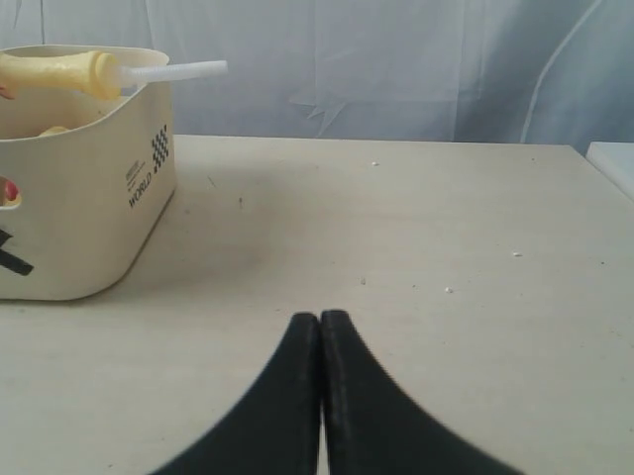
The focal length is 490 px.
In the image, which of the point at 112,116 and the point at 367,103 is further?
the point at 367,103

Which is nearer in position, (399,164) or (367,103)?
(399,164)

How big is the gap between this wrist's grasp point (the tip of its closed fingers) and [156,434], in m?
0.228

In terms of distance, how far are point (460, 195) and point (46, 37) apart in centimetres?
65.3

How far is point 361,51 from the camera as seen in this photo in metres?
0.730

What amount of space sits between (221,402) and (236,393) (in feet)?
0.037

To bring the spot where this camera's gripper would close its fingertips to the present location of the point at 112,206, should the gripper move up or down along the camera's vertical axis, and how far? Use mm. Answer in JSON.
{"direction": "up", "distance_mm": 42}

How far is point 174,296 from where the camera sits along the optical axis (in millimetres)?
404

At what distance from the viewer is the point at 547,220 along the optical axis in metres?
0.526

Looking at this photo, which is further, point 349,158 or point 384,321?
point 349,158

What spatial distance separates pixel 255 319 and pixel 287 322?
0.026 meters

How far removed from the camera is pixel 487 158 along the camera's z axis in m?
0.653

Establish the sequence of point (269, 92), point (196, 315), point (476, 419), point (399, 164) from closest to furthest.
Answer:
1. point (476, 419)
2. point (196, 315)
3. point (399, 164)
4. point (269, 92)

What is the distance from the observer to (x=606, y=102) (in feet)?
2.519

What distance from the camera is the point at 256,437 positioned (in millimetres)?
69

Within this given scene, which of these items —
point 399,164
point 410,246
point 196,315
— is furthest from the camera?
point 399,164

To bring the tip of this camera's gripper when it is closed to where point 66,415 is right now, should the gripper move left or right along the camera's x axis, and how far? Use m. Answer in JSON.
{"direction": "left", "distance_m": 0.158}

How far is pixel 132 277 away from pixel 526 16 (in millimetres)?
634

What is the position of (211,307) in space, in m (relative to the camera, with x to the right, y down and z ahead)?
(-0.084, 0.073, 0.395)

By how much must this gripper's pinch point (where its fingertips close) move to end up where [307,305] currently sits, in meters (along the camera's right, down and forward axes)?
(-0.008, 0.038, 0.280)

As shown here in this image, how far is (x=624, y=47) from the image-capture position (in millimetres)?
721

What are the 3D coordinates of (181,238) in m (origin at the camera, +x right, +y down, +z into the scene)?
(-0.130, 0.021, 0.473)

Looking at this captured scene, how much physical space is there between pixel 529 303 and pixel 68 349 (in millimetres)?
363

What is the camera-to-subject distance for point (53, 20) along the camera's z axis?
28.83 inches

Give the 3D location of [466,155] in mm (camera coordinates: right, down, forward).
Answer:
(201, -83, 656)

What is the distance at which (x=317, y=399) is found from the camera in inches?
3.72

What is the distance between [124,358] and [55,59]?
0.257 m
